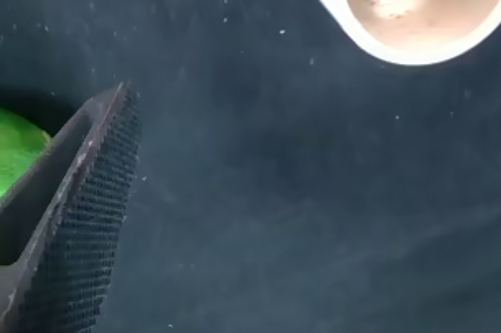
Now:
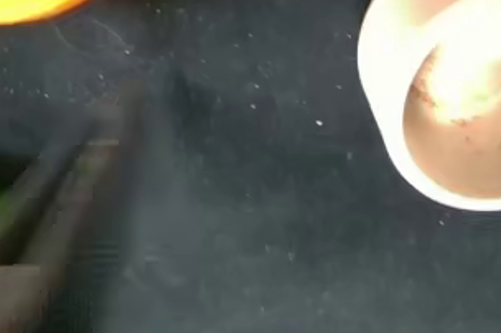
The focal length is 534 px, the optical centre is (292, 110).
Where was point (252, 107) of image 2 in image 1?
[225, 21]
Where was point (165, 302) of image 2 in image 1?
[166, 221]
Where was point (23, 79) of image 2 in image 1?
[25, 14]
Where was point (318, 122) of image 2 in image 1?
[282, 31]
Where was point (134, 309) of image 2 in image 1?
[138, 230]
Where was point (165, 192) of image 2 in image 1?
[156, 109]
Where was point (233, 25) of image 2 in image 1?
out of view
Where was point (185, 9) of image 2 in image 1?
out of view
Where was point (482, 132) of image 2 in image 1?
[414, 14]
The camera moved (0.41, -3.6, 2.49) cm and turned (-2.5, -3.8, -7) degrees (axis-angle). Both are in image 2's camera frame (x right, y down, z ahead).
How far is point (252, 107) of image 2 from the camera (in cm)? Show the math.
In image 1: (225, 21)
Lens distortion: small
With the camera's turn undone = (225, 21) rotated by (2.5, 3.8, 7) degrees = (273, -8)
Disparity in y = -8 − 107 = -115 px
Pixels from centre = -8 − 110 = -118 px
Depth = (focal length × move down − pixels from centre × move ahead) ÷ disparity = (534 × (-3.6) − (-118) × 2.49) ÷ (-115) = (-1922.4 − (-293.82)) ÷ (-115) = -1628.58 ÷ (-115) = 14.2 cm
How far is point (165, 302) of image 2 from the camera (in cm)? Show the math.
In image 1: (166, 221)
Lens distortion: small
With the camera's turn undone = (166, 221) rotated by (2.5, 3.8, 7) degrees = (193, 182)
Disparity in y = 182 − 302 = -120 px
Pixels from centre = 182 − 110 = 72 px
Depth = (focal length × move down − pixels from centre × move ahead) ÷ disparity = (534 × (-3.6) − 72 × 2.49) ÷ (-120) = (-1922.4 − 179.28) ÷ (-120) = -2101.68 ÷ (-120) = 17.5 cm
